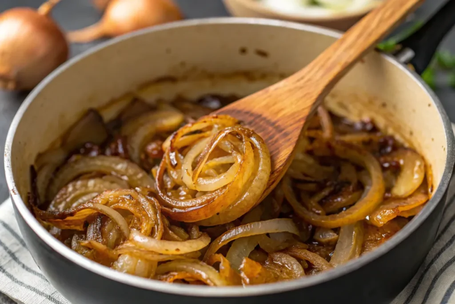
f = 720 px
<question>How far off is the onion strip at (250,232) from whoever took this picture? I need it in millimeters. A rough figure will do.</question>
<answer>The distance from the camera to the onion strip at (250,232) is 324 millimeters.</answer>
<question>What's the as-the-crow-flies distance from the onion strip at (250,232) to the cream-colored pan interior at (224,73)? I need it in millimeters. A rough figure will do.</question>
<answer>Between the onion strip at (250,232) and the cream-colored pan interior at (224,73), the distance is 150 millimeters.</answer>
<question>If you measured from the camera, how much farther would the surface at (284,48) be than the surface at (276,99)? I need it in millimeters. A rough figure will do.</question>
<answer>From the viewpoint, the surface at (284,48) is farther than the surface at (276,99) by approximately 57 millimeters.</answer>
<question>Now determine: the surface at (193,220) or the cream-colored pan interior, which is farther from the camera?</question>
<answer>Of the two, the surface at (193,220) and the cream-colored pan interior, the farther is the cream-colored pan interior.</answer>
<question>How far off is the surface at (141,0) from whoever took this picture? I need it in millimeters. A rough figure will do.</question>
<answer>The estimated depth of the surface at (141,0) from the camera is 514 millimeters.</answer>
